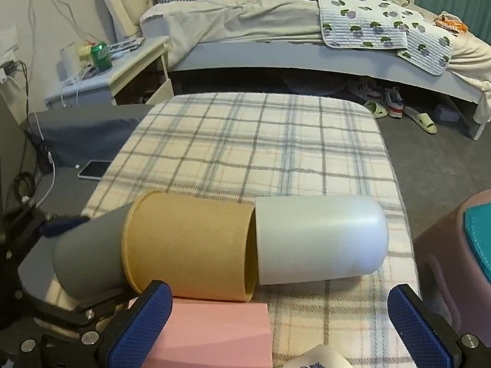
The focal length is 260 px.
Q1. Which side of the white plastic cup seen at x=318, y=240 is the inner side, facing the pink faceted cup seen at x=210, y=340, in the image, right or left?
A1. left

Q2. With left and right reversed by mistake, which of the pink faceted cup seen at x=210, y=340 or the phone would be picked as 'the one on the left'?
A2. the pink faceted cup

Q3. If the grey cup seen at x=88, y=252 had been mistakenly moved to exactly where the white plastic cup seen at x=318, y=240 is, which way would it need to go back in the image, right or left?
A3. left

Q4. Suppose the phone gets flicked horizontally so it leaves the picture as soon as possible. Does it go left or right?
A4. left

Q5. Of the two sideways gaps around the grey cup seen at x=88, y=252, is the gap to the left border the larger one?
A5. no

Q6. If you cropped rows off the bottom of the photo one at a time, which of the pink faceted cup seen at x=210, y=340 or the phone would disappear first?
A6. the pink faceted cup

